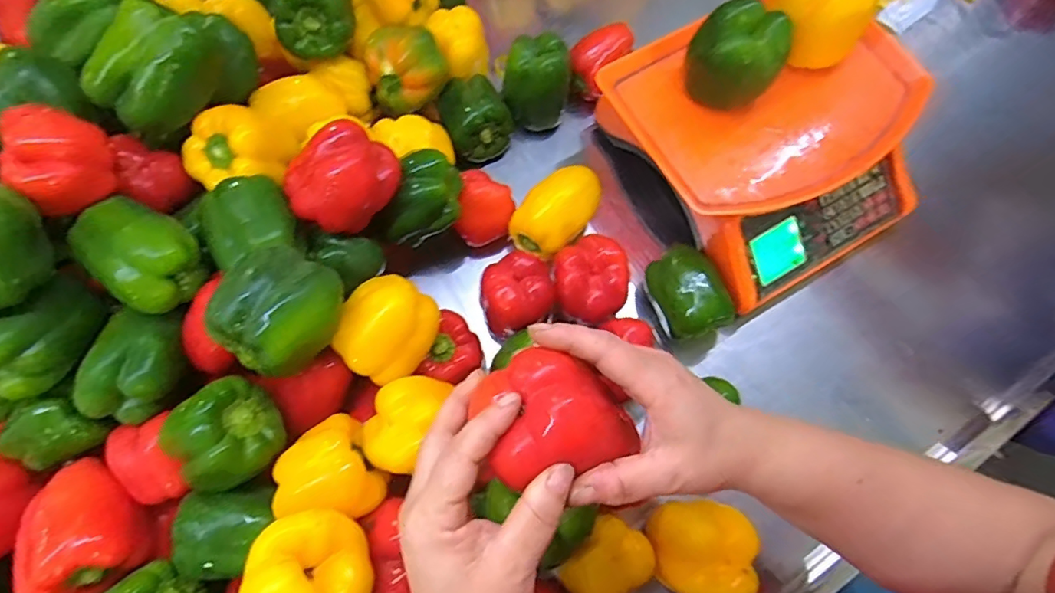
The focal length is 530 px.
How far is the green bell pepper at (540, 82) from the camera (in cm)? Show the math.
Edges: (542, 32), (542, 132)
True size: about 11.5 cm
Size in the image = 132 - 32 = 100 px
Depth = focal length * true size / size in the image = 530 * 11.5 / 100 = 61.0 cm
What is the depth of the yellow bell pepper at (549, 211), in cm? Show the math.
Edges: (513, 243), (599, 179)
True size: about 11.1 cm
Size in the image = sqrt((599 - 513)^2 + (243 - 179)^2) = 107 px
Depth = focal length * true size / size in the image = 530 * 11.1 / 107 = 55.0 cm
